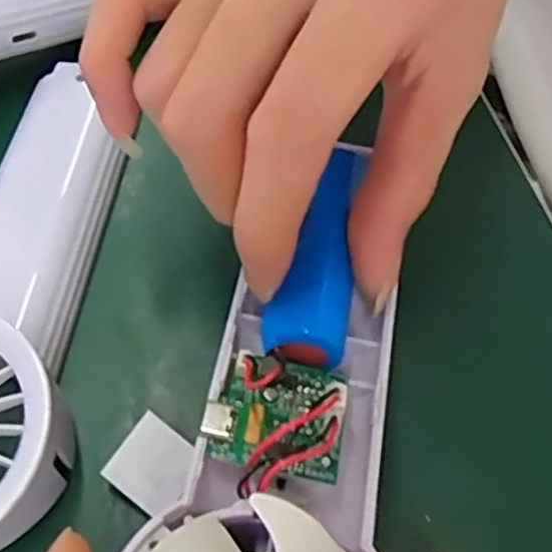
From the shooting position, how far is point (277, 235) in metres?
0.16

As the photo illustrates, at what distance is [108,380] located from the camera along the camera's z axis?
20.5 cm

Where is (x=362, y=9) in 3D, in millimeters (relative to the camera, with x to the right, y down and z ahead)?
(18, -56, 142)

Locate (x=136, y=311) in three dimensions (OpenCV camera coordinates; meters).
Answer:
(-0.044, 0.011, 0.217)

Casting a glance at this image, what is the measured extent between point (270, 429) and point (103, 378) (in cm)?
6.2

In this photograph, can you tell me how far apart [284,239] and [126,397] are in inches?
2.97

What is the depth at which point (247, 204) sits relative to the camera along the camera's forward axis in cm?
15.8

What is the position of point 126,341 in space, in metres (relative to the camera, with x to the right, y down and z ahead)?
(-0.046, 0.020, 0.212)

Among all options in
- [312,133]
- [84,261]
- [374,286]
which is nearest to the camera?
[312,133]

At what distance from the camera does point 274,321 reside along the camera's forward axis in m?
0.18

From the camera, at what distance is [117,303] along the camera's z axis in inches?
8.56

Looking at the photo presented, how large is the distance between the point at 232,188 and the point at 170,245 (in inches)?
2.73

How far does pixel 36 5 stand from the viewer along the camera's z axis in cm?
23.1

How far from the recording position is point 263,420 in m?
0.17

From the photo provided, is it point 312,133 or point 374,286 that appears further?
point 374,286

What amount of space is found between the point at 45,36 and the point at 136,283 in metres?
0.10

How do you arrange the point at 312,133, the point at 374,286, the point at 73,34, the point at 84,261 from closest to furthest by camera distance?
the point at 312,133
the point at 374,286
the point at 84,261
the point at 73,34

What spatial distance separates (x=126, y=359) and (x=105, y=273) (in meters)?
0.03

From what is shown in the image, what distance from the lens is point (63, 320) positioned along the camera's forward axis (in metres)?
0.20

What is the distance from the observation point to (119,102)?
16.9cm

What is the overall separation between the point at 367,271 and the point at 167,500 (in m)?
0.08

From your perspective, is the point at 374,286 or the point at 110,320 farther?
the point at 110,320

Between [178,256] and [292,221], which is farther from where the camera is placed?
[178,256]
